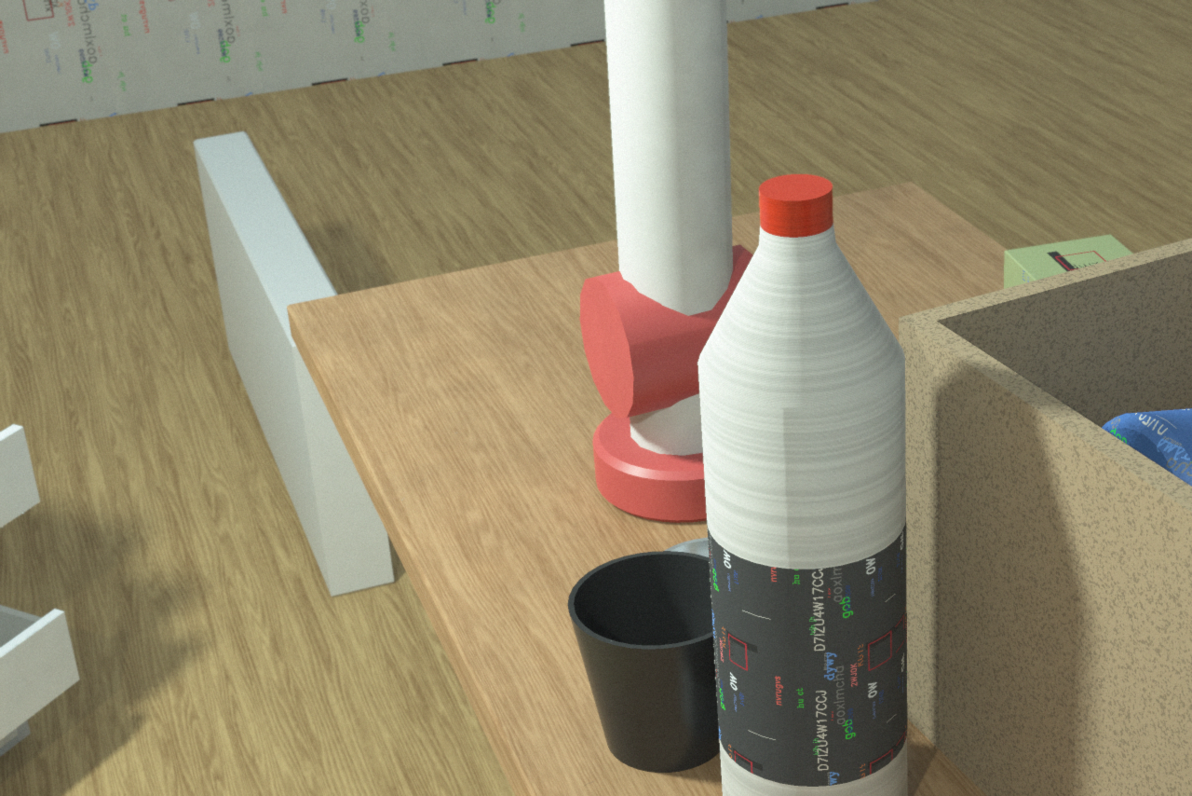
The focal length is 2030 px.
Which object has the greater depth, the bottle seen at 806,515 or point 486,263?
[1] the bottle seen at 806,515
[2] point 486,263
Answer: 2
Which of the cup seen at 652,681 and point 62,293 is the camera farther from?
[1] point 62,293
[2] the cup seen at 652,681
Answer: 1
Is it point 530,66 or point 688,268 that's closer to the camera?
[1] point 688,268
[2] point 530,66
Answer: 1
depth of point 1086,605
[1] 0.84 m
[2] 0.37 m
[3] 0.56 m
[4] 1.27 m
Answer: 1
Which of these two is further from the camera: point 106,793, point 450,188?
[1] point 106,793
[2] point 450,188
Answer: 2
